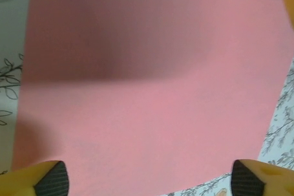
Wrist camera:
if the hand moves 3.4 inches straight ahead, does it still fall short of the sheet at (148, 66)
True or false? false
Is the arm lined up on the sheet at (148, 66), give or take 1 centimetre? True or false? false
